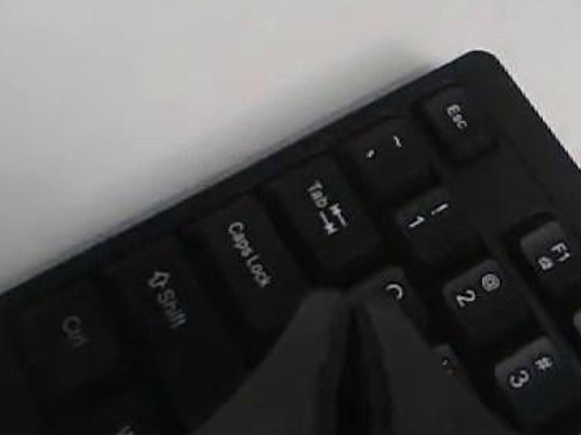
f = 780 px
the spot at pixel [34, 48] distance to camera - 0.203 metres
the spot at pixel [5, 70] distance to camera - 0.201 metres
the spot at pixel [196, 34] distance to camera - 0.207 metres
the spot at pixel [261, 337] distance to camera - 0.163 metres
the spot at pixel [250, 64] distance to camera - 0.205 metres
the spot at pixel [46, 298] distance to camera - 0.168 metres
the spot at pixel [441, 192] z-depth - 0.172 metres
